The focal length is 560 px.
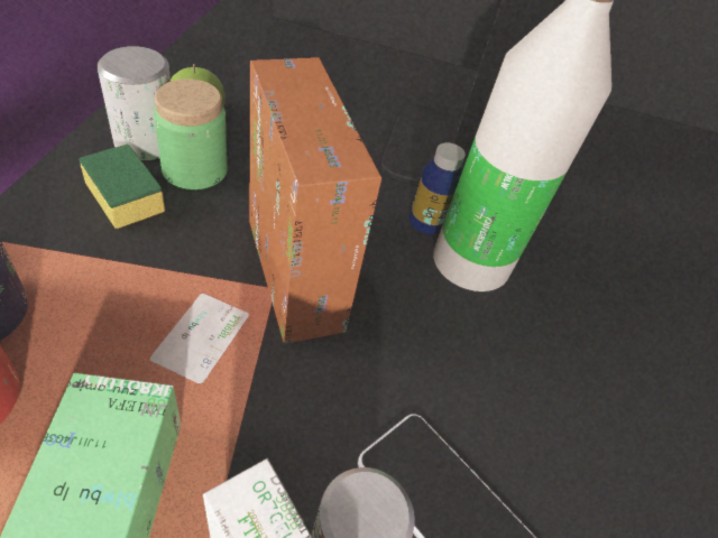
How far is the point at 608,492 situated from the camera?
0.479m

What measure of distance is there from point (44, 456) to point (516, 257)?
0.449 m

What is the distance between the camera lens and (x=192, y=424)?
1.511 feet

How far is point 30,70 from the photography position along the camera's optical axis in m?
2.182

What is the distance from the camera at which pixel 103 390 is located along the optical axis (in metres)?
0.398

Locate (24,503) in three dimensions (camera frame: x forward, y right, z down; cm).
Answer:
(34.2, -20.9, 14.6)

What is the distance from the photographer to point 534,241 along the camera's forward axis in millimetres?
671

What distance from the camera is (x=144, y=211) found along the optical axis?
59.2 centimetres

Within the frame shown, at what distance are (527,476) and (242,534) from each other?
298 mm

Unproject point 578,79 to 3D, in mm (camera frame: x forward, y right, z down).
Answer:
(426, 164, -143)

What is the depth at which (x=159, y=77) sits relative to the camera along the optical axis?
59.5 centimetres

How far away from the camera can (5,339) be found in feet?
1.588

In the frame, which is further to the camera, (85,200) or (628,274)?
(628,274)

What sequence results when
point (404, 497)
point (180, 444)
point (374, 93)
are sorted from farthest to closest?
point (374, 93) → point (180, 444) → point (404, 497)

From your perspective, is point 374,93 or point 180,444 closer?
point 180,444

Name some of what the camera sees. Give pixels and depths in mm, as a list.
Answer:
- card (200, 337): 514 mm
- sponge (122, 185): 579 mm
- box (307, 195): 389 mm
- bottle (436, 188): 602 mm

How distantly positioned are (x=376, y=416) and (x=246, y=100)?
1.612 feet

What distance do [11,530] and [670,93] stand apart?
28.31 inches
